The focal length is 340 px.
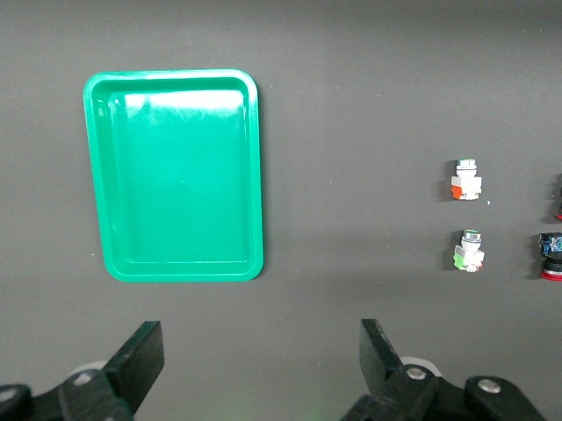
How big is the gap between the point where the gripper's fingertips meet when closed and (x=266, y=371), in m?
0.516

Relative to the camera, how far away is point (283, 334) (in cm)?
61.0

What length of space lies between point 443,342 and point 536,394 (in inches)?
8.09

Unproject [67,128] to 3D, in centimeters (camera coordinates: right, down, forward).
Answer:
(-35.0, -13.9, 54.5)

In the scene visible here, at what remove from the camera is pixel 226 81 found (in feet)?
1.672

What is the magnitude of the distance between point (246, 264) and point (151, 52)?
36.6cm

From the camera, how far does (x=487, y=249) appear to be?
1.872 ft

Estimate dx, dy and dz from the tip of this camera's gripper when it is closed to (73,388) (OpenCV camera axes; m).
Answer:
(-0.053, -0.010, -0.063)

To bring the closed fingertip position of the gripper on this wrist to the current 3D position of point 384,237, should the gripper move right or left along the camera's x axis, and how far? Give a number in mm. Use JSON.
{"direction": "right", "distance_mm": 179}

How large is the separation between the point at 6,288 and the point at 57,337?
12.5cm

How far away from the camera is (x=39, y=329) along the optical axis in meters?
0.619

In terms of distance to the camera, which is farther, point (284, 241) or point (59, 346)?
point (59, 346)

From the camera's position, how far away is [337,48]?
513 mm

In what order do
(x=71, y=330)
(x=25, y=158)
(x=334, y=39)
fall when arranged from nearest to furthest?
1. (x=334, y=39)
2. (x=25, y=158)
3. (x=71, y=330)

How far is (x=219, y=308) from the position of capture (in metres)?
0.603

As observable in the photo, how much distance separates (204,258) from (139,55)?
33.8 cm

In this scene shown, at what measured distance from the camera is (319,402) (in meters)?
0.637

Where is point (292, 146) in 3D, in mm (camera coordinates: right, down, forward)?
(15, -108, 544)

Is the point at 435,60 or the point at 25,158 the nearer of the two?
the point at 435,60

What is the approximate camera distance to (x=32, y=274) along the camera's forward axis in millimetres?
598

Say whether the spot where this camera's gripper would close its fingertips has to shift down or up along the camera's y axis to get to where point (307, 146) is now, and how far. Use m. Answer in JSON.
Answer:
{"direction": "up", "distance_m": 0.171}

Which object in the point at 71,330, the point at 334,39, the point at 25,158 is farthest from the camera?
the point at 71,330

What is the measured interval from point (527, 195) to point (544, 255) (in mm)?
110

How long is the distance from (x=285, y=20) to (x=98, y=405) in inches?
21.35

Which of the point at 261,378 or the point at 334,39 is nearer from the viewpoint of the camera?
the point at 334,39

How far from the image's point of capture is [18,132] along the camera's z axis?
54.8cm

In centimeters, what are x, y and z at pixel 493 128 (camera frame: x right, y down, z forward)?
(33.1, -13.5, 53.1)
